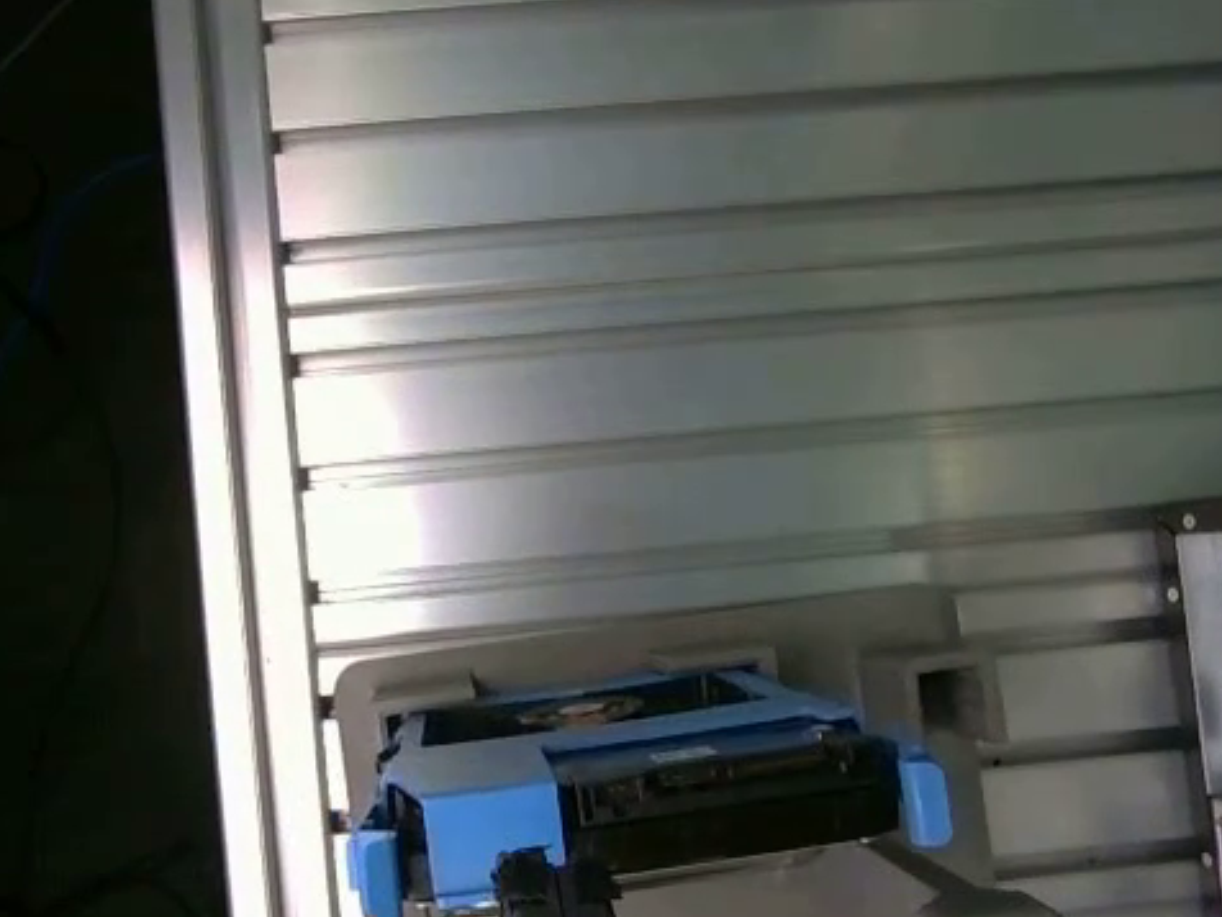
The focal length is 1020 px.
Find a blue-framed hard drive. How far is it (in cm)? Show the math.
Location: (637, 774)
Opposite edges: (355, 821), (899, 744)
Span in pixels = sqrt((899 - 355)^2 + (821 - 744)^2) = 549 px
Physical span ≈ 10.8 cm
Distance = focal length * physical span / span in pixels = 1020 * 10.8 / 549 = 20.1 cm
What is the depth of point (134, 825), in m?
1.150
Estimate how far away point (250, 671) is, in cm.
34.5
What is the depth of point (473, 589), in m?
0.348
